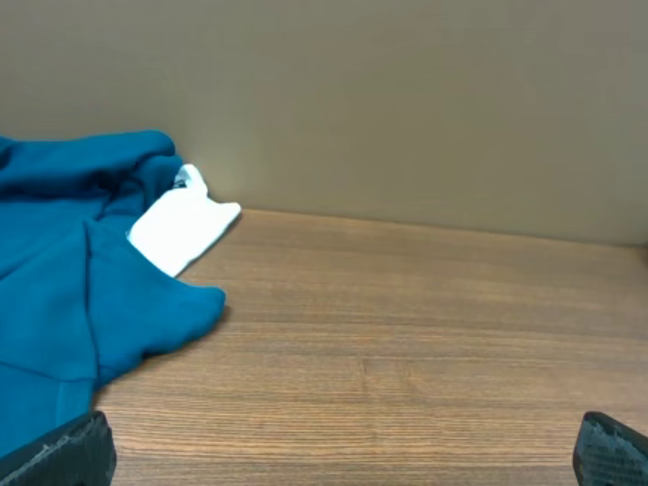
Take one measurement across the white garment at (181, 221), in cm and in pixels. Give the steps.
Real size ~ 7.3 cm
Endpoints: (157, 200), (208, 245)
Size in the image = sqrt((208 - 157)**2 + (245 - 200)**2) = 68 px
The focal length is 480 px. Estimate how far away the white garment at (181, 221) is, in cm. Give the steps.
Depth = focal length * real size / size in the image = 480 * 7.3 / 68 = 51.5 cm
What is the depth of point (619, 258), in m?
0.660
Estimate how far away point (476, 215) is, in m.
0.654
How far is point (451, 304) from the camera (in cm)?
48.3
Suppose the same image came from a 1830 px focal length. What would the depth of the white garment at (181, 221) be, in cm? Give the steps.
Depth = focal length * real size / size in the image = 1830 * 7.3 / 68 = 196.5 cm
